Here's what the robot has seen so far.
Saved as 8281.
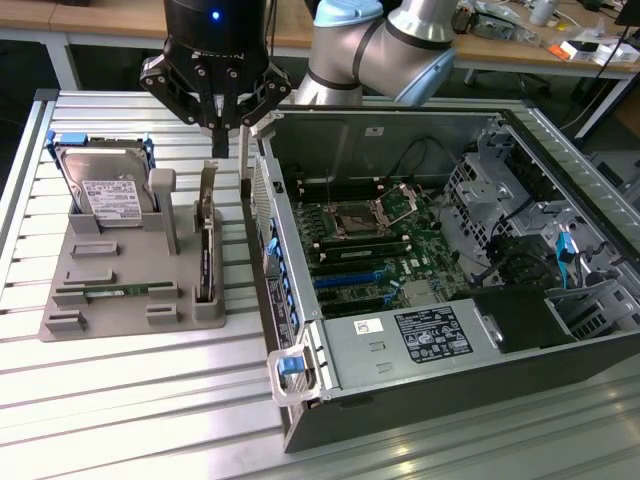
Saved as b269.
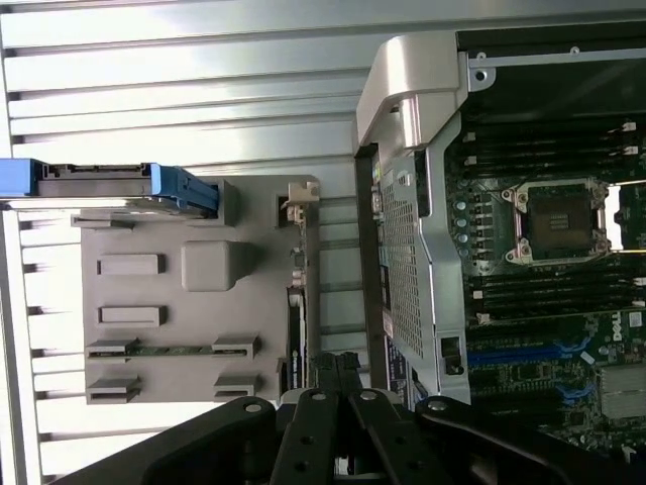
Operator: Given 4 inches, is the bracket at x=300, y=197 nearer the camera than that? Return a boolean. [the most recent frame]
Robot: False
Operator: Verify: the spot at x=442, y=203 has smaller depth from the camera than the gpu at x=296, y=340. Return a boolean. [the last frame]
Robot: True
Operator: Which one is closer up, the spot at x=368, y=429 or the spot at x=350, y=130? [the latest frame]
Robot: It's the spot at x=368, y=429.
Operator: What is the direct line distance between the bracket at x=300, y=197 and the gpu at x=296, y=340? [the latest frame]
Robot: About 4.3 inches, straight-line.
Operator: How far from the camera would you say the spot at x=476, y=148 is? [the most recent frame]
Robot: The depth is 13.6 inches.
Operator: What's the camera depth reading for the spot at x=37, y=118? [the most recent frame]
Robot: Maybe 14.4 inches.
